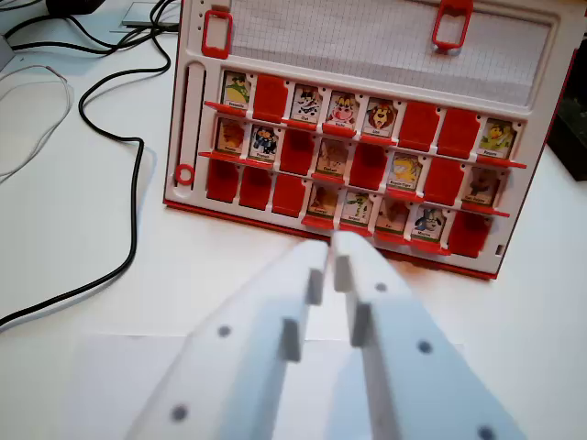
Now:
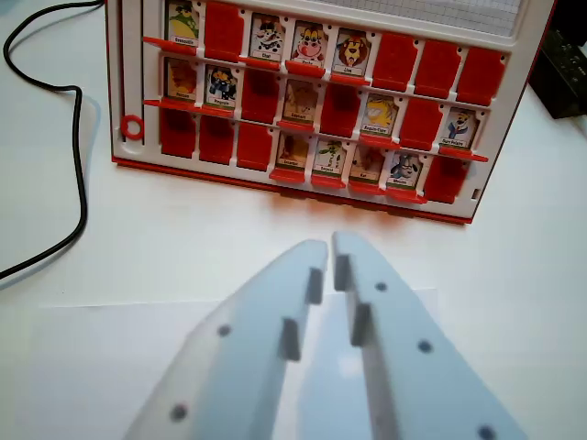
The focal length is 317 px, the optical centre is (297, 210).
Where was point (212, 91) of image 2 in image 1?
[255, 146]
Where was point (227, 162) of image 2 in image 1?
[263, 208]
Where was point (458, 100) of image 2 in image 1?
[478, 161]
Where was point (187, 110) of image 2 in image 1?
[233, 161]
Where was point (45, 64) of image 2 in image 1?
[112, 118]
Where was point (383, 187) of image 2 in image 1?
[408, 238]
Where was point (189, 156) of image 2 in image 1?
[230, 201]
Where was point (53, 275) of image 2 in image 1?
[100, 302]
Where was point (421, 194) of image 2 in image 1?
[445, 247]
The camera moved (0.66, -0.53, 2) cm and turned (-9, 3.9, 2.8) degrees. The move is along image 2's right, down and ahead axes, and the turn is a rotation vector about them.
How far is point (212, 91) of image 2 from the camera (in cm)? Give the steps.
Match in image 1: (255, 146)
Lens distortion: small
Corrected for the turn = (255, 146) rotated by (9, -3.9, -2.8) degrees = (226, 94)
Parallax in x = 226 − 212 = 14 px
Pixels from centre = 226 − 297 = -71 px
Depth = (focal length × move right − pixels from centre × move ahead) ÷ parallax = (317 × 0.66 − (-71) × 2) ÷ 14 = (209.22 − (-142)) ÷ 14 = 351.22 ÷ 14 = 25.1 cm
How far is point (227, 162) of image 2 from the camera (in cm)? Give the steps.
Match in image 1: (263, 208)
Lens distortion: small
Corrected for the turn = (263, 208) rotated by (9, -3.9, -2.8) degrees = (239, 160)
Parallax in x = 239 − 227 = 12 px
Pixels from centre = 239 − 297 = -58 px
Depth = (focal length × move right − pixels from centre × move ahead) ÷ parallax = (317 × 0.66 − (-58) × 2) ÷ 12 = (209.22 − (-116)) ÷ 12 = 325.22 ÷ 12 = 27.1 cm
